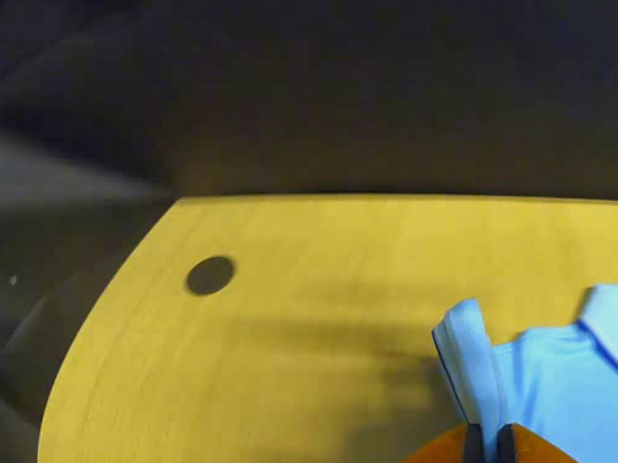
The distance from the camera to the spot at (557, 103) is 24.8 centimeters.
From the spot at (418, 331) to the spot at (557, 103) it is 22.5 centimeters.
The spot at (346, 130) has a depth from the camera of 34.1 centimeters.
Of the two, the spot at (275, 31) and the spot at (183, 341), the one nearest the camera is the spot at (275, 31).
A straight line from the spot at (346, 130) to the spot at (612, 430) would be 32.8 centimeters long.
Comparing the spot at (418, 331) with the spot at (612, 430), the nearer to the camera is the spot at (612, 430).
